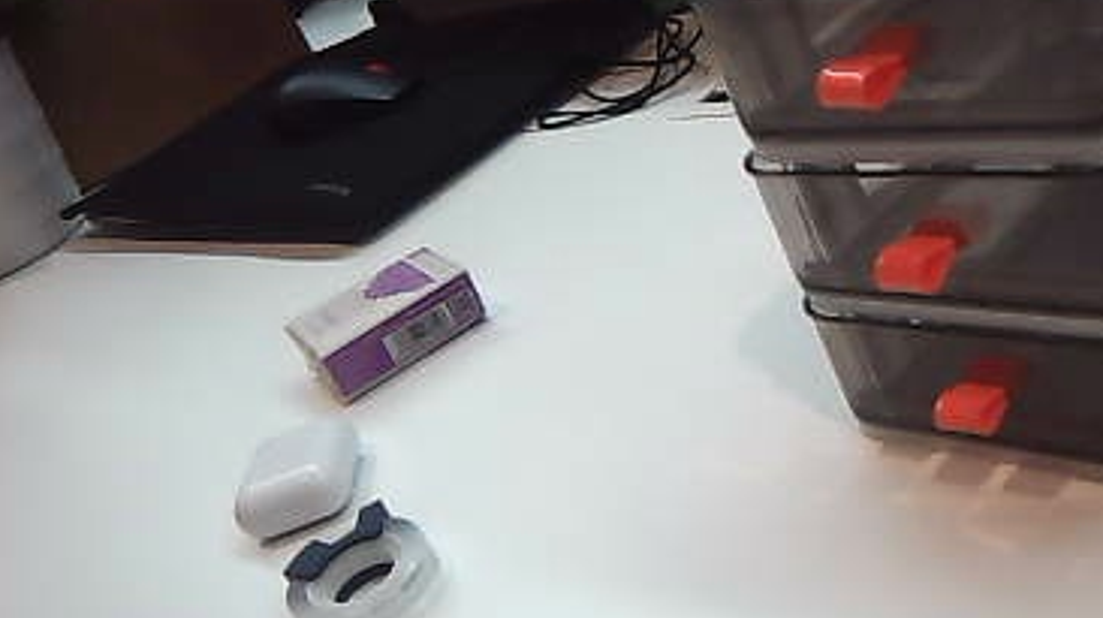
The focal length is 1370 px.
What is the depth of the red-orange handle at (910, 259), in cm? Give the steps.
True size: about 2.1 cm
Edges: (875, 259), (956, 259)
Size in pixels = 956 - 875 = 81 px
Distance from the camera = focal length * true size / size in pixels = 1370 * 2.1 / 81 = 35.5 cm
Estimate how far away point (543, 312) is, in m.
0.599
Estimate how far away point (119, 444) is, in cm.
64.6
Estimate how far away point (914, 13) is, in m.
0.318
